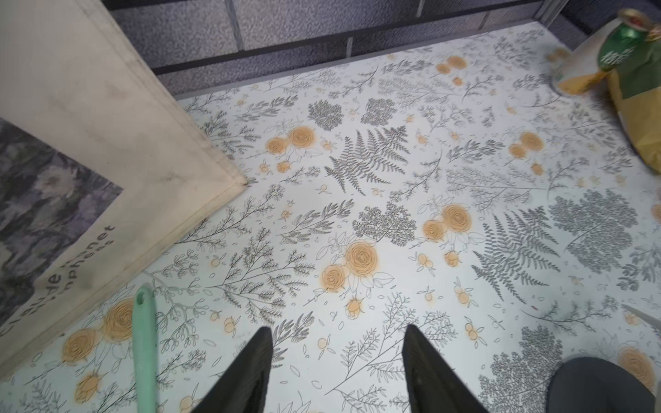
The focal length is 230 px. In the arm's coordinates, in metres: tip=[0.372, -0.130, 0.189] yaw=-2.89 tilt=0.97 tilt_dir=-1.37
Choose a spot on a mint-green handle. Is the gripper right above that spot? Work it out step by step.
Mint-green handle: at (145, 351)
Going straight down, the gripper lands at: (323, 338)
Error right in the image ≈ -0.174 m
Error up in the image ≈ -0.011 m
Image right, in the arm's axes = (cos(yaw), sin(yaw)) = (cos(-2.89), sin(-2.89)) = (-0.969, -0.249)
Image up, in the arm's axes = (-sin(yaw), cos(yaw)) = (0.249, -0.969)
Move = error right * image right + error up * image up = -0.174 * (-0.969, -0.249) + (-0.011) * (0.249, -0.969) = (0.166, 0.054) m
New position = tip + move = (0.372, -0.130) + (0.166, 0.054) = (0.538, -0.076) m
Length of the move = sqrt(0.166^2 + 0.054^2) = 0.175 m
Lined up (within 0.02 m)? 0.175 >= 0.02, so no
